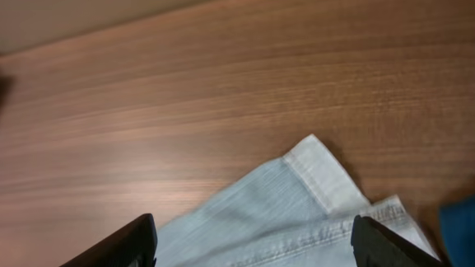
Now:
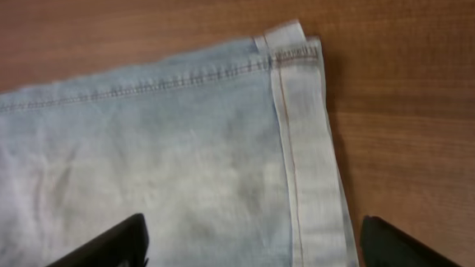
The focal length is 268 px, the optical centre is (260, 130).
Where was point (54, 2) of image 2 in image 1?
[72, 99]
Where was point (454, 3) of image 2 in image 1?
[365, 94]
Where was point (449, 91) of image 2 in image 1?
[369, 158]
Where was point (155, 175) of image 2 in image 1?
hidden
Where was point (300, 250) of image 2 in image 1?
out of view
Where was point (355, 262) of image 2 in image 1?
out of view
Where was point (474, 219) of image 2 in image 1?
hidden
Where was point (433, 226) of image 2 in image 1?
hidden
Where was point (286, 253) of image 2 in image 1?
out of view
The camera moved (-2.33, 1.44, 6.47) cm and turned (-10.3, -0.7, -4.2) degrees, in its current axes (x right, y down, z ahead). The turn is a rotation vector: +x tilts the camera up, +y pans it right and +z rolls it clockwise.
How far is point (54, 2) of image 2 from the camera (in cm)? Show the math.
Same point in image 1: (72, 99)
Lens distortion: small
Corrected for the turn = (72, 99) rotated by (10.3, 0.7, 4.2) degrees = (74, 35)
Shift in y = 35 − 2 = 33 px
Pixels from centre = 35 − 130 = -95 px
Depth = (focal length × move down − pixels from centre × move ahead) ÷ shift = (268 × 1.44 − (-95) × 6.47) ÷ 33 = (385.92 − (-614.65)) ÷ 33 = 1000.57 ÷ 33 = 30.3 cm
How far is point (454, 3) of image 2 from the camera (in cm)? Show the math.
Same point in image 1: (365, 94)
Lens distortion: small
Corrected for the turn = (365, 94) rotated by (10.3, 0.7, 4.2) degrees = (377, 51)
Shift in x = 377 − 454 = -77 px
Pixels from centre = 377 − 260 = 117 px
Depth = (focal length × move right − pixels from centre × move ahead) ÷ shift = (268 × (-2.33) − 117 × 6.47) ÷ (-77) = (-624.44 − 756.99) ÷ (-77) = -1381.43 ÷ (-77) = 17.9 cm
